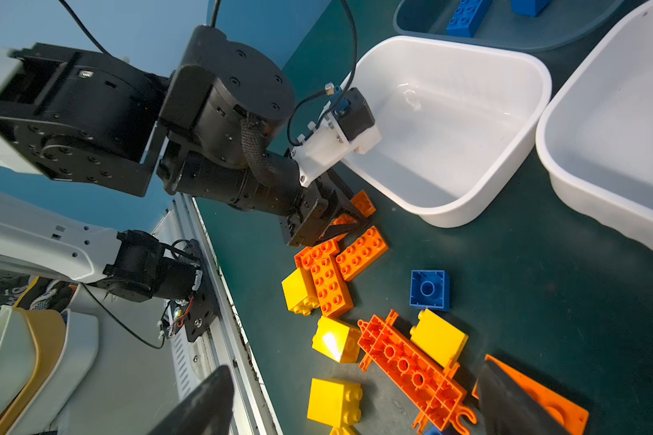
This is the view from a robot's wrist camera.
<question>Sorting the image centre and the small blue brick at (459, 27) by x descending, which comes first, the object or the centre?</question>
<answer>the object</answer>
<question>If someone viewed this photo upside down, would the small blue brick at (459, 27) look higher than the small yellow square plastic brick at (335, 396) to them?</question>
<answer>no</answer>
<question>Sweeping your gaze down the frame from its upper edge, which would you notice first, the small yellow square plastic brick at (335, 396) or the small blue brick at (459, 27)?</question>
<answer>the small blue brick</answer>
<question>If the centre marker had to be moved to sit on the small blue brick at (459, 27), should the marker go left or right?</question>
<answer>right</answer>
